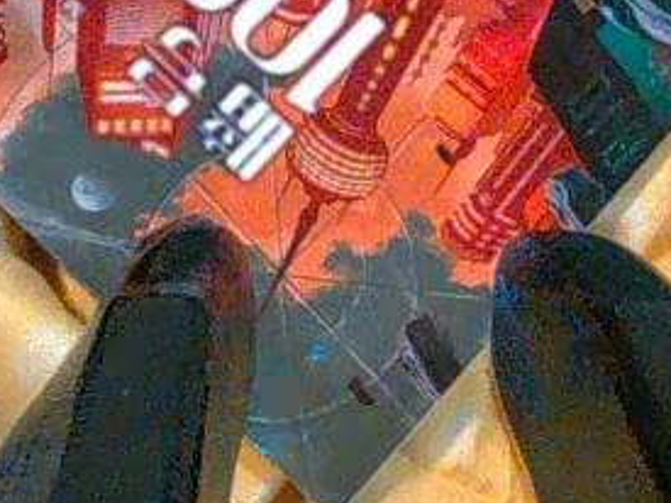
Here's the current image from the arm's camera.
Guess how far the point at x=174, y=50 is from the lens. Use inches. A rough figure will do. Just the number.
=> 7
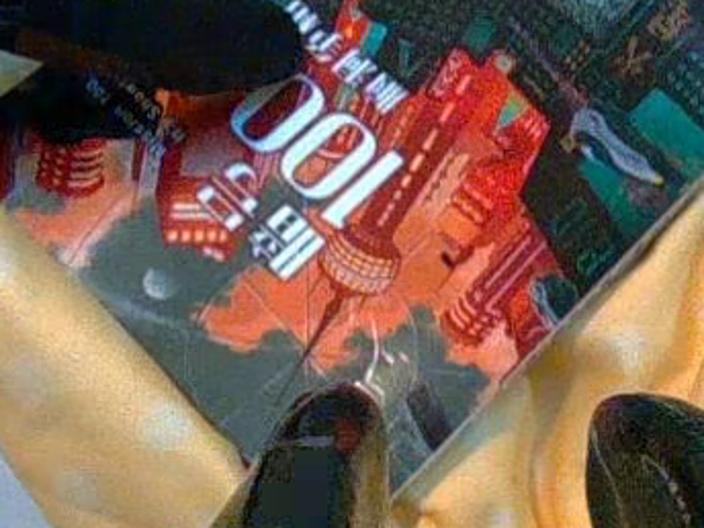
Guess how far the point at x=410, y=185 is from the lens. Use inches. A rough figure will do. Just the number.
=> 8
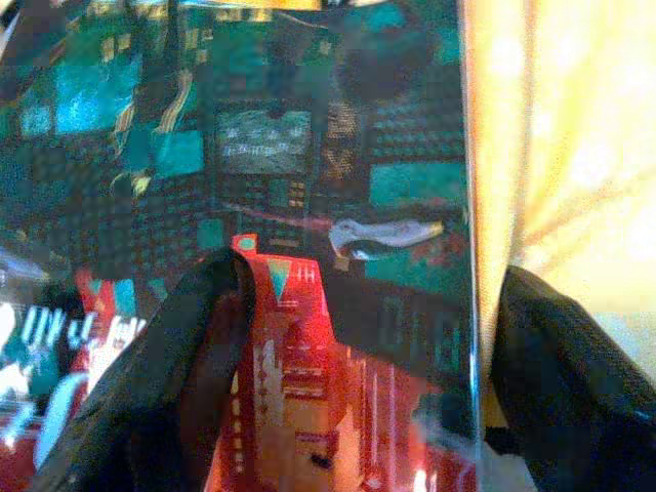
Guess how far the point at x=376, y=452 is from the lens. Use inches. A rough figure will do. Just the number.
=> 3
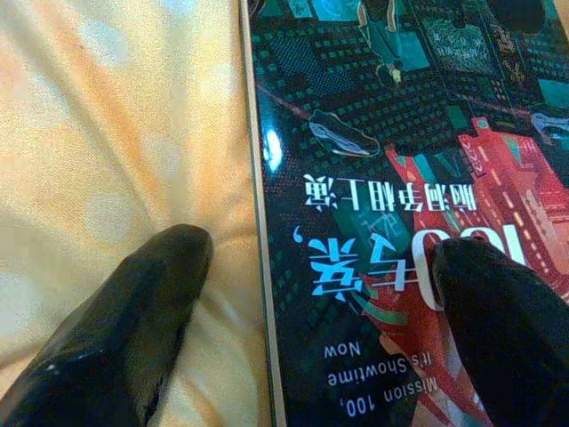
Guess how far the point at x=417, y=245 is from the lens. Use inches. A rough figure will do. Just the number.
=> 4
